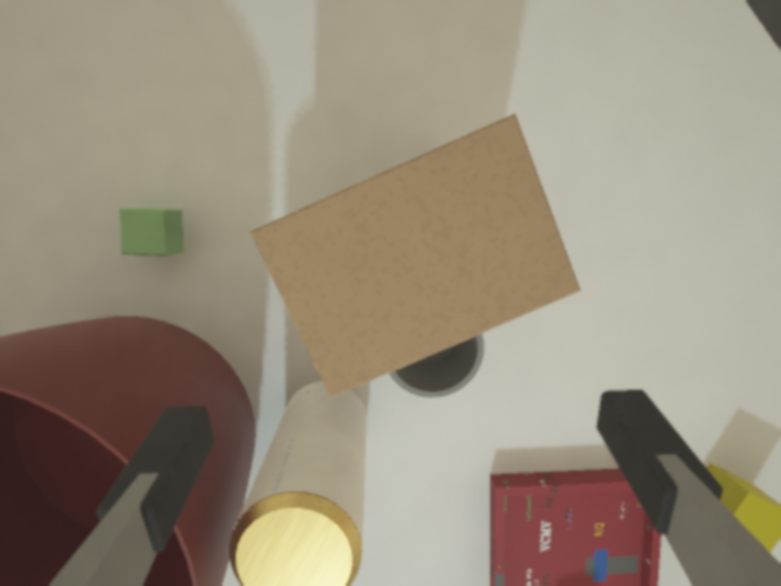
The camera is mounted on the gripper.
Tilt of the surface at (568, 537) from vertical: 90 degrees
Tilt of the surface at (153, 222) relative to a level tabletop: 0 degrees
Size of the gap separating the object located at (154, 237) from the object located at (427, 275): 7.7 centimetres
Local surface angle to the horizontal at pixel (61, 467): 0 degrees
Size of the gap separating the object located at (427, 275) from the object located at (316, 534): 5.0 centimetres
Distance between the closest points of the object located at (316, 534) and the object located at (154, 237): 11.1 centimetres
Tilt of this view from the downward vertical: 10 degrees
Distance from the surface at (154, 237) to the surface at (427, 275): 19.0 centimetres
